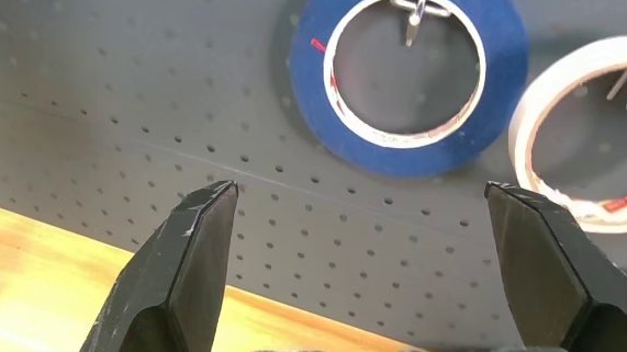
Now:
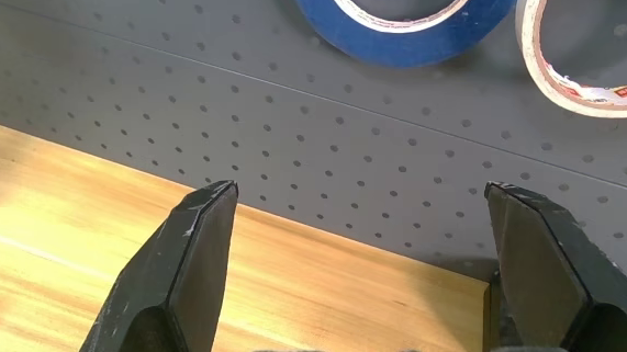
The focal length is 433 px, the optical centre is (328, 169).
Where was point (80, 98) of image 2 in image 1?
[89, 188]
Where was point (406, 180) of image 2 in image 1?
[408, 273]
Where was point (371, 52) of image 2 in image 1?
[374, 162]
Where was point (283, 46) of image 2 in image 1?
[290, 151]
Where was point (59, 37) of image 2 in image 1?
[74, 135]
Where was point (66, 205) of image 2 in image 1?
[70, 295]
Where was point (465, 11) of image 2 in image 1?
[461, 131]
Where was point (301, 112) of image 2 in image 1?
[306, 209]
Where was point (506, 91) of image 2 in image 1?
hidden
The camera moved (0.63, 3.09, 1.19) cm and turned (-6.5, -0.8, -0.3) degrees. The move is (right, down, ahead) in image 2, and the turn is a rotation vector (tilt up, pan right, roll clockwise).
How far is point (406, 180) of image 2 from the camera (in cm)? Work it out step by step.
Same point in image 1: (408, 273)
Lens distortion: small
With the camera's turn undone = (408, 273) rotated by (6.5, 0.8, 0.3) degrees = (412, 223)
Disparity in y = 223 - 180 = 43 px
Pixels from centre = 223 - 169 = 54 px
Depth = (focal length * move down - pixels from centre * move ahead) / disparity = (433 * 3.09 - 54 * 1.19) / 43 = (1337.97 - 64.26) / 43 = 1273.71 / 43 = 29.6 cm
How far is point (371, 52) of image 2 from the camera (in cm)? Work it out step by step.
Same point in image 1: (374, 162)
Lens distortion: small
With the camera's turn undone = (374, 162) rotated by (6.5, 0.8, 0.3) degrees = (381, 113)
Disparity in y = 113 - 52 = 61 px
Pixels from centre = 113 - 169 = -56 px
Depth = (focal length * move down - pixels from centre * move ahead) / disparity = (433 * 3.09 - (-56) * 1.19) / 61 = (1337.97 - (-66.64)) / 61 = 1404.61 / 61 = 23.0 cm
